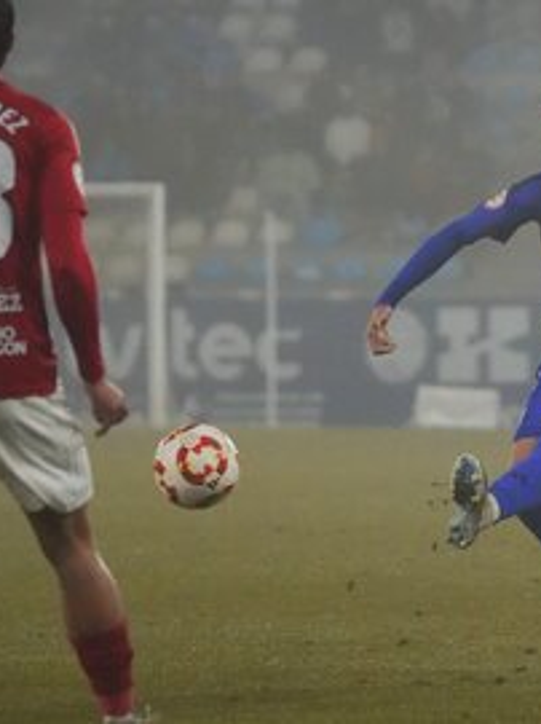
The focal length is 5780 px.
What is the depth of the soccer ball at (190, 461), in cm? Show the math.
Opposite edges: (152, 465), (239, 465)
True span ≈ 25.7 cm
Span in pixels = 239 - 152 = 87 px
Depth = focal length * true span / span in pixels = 5780 * 25.7 / 87 = 1707.4 cm
